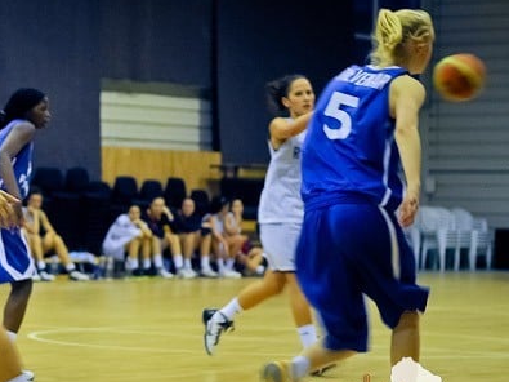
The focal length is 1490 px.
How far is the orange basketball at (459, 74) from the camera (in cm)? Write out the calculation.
Endpoints: (432, 77), (486, 77)
Physical size ≈ 20.1 cm
Size in the image = 486 - 432 = 54 px
Distance = focal length · physical size / size in the image = 1490 · 20.1 / 54 = 554.6 cm
